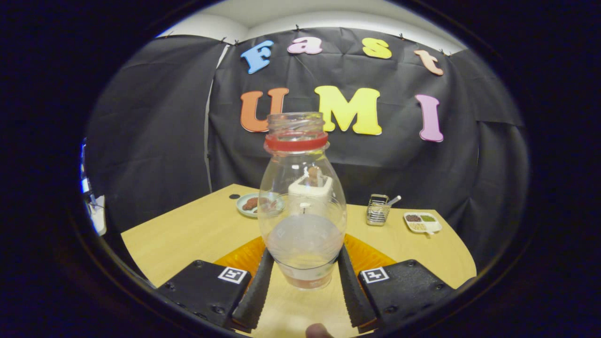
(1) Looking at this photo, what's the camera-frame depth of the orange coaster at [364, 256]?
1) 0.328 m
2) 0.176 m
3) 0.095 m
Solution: 3) 0.095 m
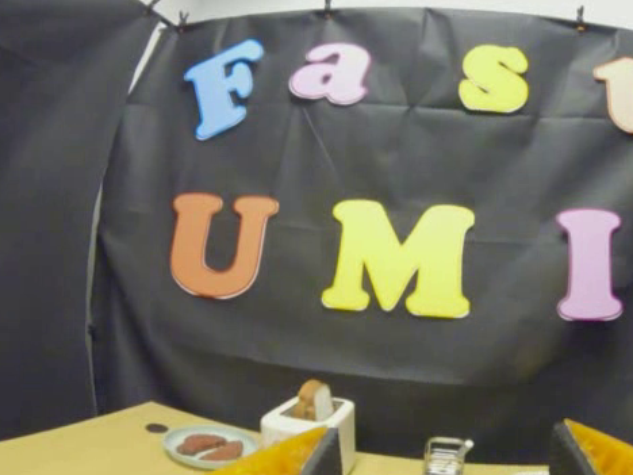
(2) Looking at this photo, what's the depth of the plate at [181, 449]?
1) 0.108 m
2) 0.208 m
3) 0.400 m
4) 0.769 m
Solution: 4) 0.769 m
